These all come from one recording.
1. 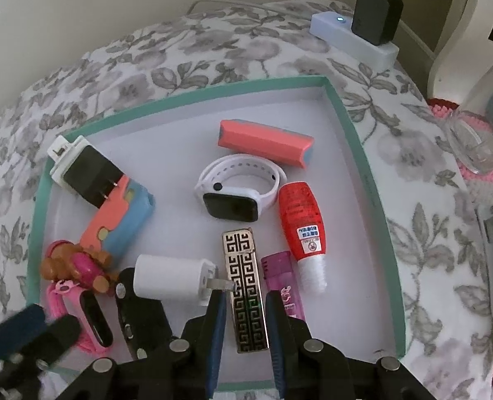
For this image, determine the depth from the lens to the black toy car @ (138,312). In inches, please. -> 5.5 inches
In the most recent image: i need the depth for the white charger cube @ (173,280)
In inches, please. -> 5.2 inches
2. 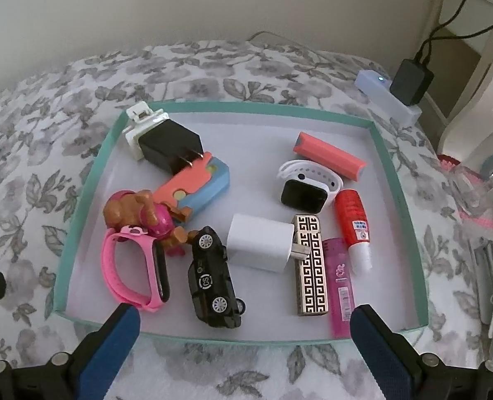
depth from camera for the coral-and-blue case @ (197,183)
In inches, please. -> 8.4 inches
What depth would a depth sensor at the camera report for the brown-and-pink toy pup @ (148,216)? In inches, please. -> 6.7 inches
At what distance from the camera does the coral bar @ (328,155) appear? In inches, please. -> 8.9 inches
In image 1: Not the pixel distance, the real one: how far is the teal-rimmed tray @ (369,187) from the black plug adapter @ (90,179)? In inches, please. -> 8.5 inches
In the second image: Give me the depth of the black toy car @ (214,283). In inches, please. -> 6.2 inches
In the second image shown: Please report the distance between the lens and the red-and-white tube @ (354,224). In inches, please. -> 7.9 inches
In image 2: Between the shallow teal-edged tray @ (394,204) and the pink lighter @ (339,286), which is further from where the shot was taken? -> the shallow teal-edged tray
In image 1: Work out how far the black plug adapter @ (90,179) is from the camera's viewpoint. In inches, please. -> 7.1 inches
